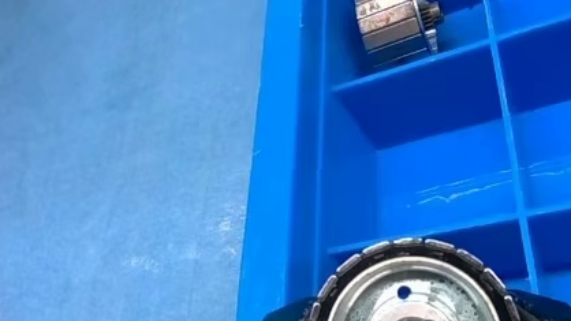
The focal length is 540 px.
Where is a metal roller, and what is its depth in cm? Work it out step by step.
Location: (396, 19)
Opposite edges: (360, 26), (439, 6)
Span in the image = √((439 − 360)² + (26 − 6)²) = 81 px
Actual span ≈ 2.9 cm
Depth = focal length × actual span / span in the image = 540 × 2.9 / 81 = 19.3 cm
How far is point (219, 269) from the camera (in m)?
0.214
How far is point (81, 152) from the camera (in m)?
0.281
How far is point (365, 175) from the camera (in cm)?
18.1
